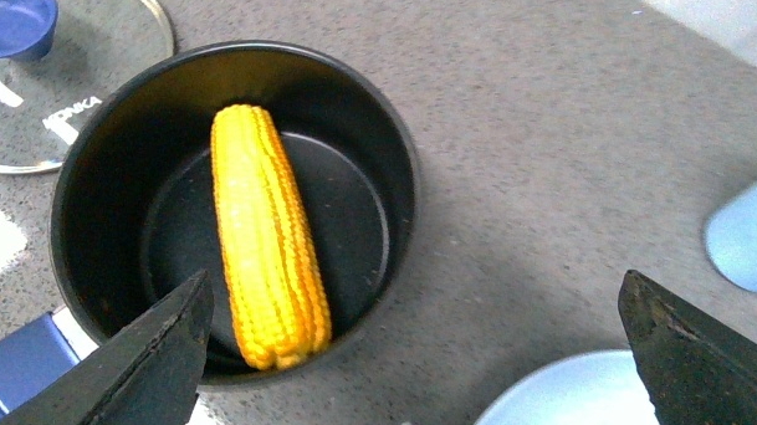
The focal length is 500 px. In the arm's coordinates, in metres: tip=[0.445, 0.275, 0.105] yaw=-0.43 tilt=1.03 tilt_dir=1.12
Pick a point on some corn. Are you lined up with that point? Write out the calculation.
Corn: at (279, 300)
Spot straight below the gripper: (366, 386)
Gap right in the image ≈ -0.045 m
Gap up in the image ≈ 0.033 m
Image right, in the arm's axes = (cos(yaw), sin(yaw)) = (cos(-0.43), sin(-0.43)) = (0.909, -0.417)
Image up, in the arm's axes = (-sin(yaw), cos(yaw)) = (0.417, 0.909)
Move = gap right · image right + gap up · image up = -0.045 · (0.909, -0.417) + 0.033 · (0.417, 0.909) = (-0.027, 0.049) m
Target = tip + move = (0.445, 0.275) + (-0.027, 0.049) = (0.418, 0.324) m
Distance to move = √((-0.027)² + 0.049²) = 0.056 m
Lined up (within 0.02 m)? 0.056 ≥ 0.02, so no
